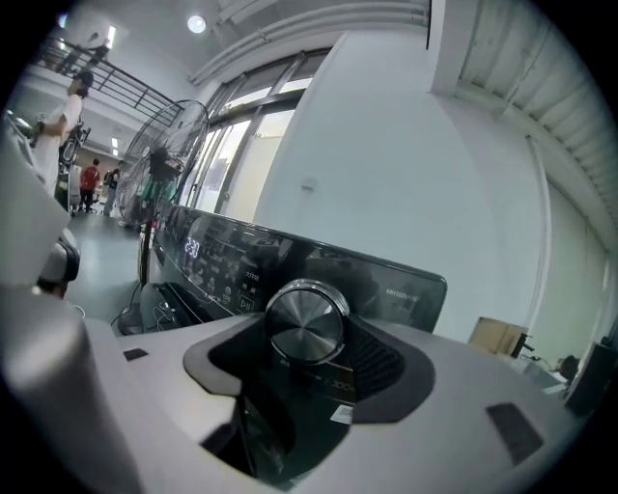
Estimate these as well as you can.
How far is the dial seen at <305, 321> from where the picture was taken? A rough figure will do. It's roughly 9cm from the lens.
How far is the spot at pixel <379, 136> from where the picture was taken? A rough figure will do. It's roughly 83cm from the lens.
How far is the spot at pixel <213, 336> from where the picture was taken? A rough figure will do. It's roughly 5cm from the lens.
How far is the spot at pixel <213, 138> from where the picture was taken? A rough figure will do. It's roughly 207cm from the lens.
How far is the spot at pixel <349, 315> from where the picture was taken? A rough figure will do. It's roughly 9cm from the lens.
How far is the spot at pixel <270, 150> from where the picture was taken? A rough figure will do. It's roughly 159cm from the lens.
